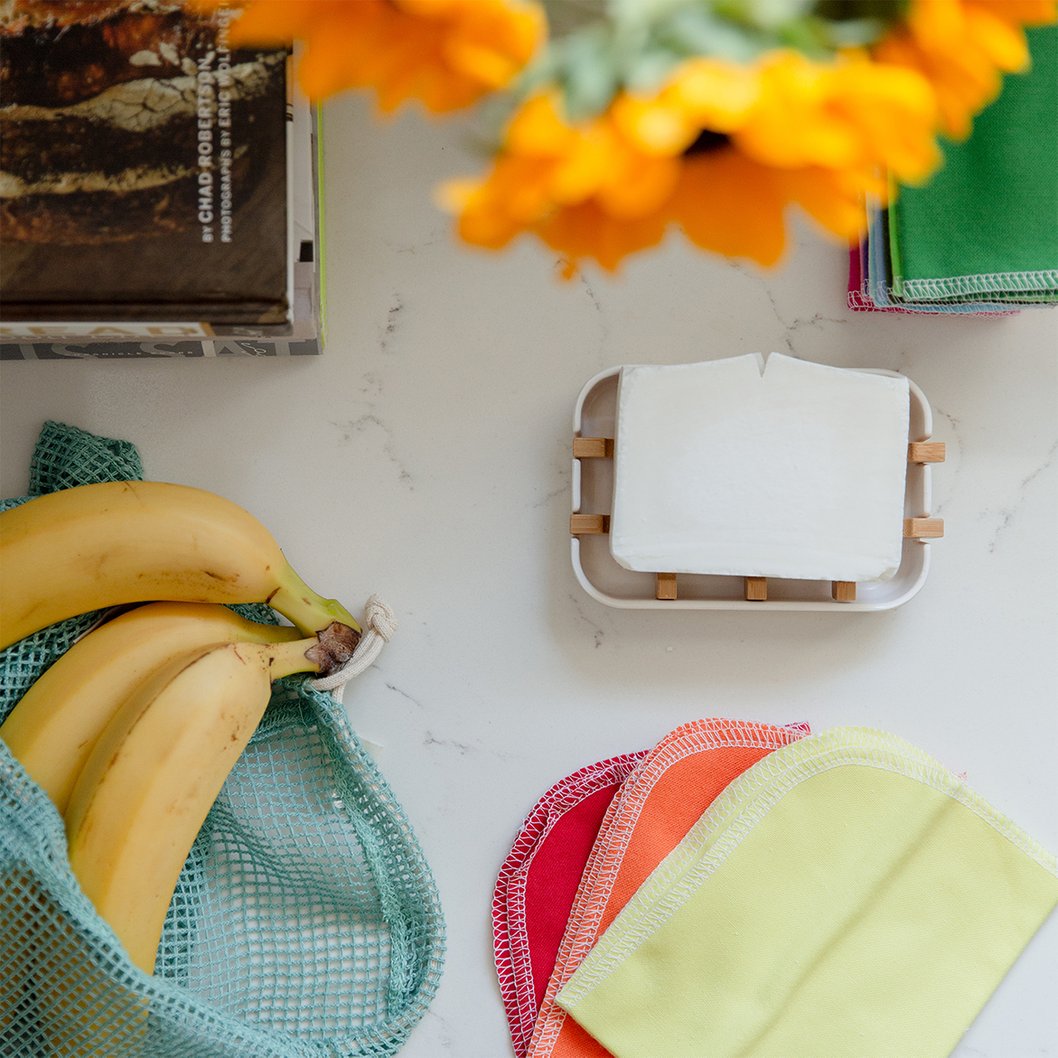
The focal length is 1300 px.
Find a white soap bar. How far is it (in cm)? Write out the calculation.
Location: (760, 469)
Opposite edges: (616, 464), (905, 473)
Size in pixels = sqrt((905 - 616)^2 + (473 - 464)^2) = 289 px
Physical size: about 10.6 cm
Distance from the camera = focal length * physical size / size in pixels = 1300 * 10.6 / 289 = 47.7 cm
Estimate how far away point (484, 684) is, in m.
0.510
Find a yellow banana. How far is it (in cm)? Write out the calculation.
Location: (164, 780)
Opposite edges: (98, 910), (237, 643)
Size in pixels = sqrt((237 - 98)^2 + (910 - 643)^2) = 301 px
Physical size: about 10.0 cm
Distance from the camera = focal length * physical size / size in pixels = 1300 * 10.0 / 301 = 43.2 cm
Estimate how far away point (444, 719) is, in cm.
50.9
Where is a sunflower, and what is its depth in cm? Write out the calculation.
Location: (705, 161)
Opposite edges: (446, 203), (933, 118)
Size in pixels = sqrt((933 - 446)^2 + (203 - 118)^2) = 494 px
Physical size: about 9.8 cm
Distance from the camera = focal length * physical size / size in pixels = 1300 * 9.8 / 494 = 25.8 cm
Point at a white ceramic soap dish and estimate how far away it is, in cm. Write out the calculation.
Location: (731, 589)
Opposite edges: (569, 519), (940, 536)
Size in pixels = sqrt((940 - 569)^2 + (536 - 519)^2) = 371 px
Physical size: about 14.5 cm
Distance from the camera = focal length * physical size / size in pixels = 1300 * 14.5 / 371 = 50.8 cm
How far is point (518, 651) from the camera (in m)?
0.511
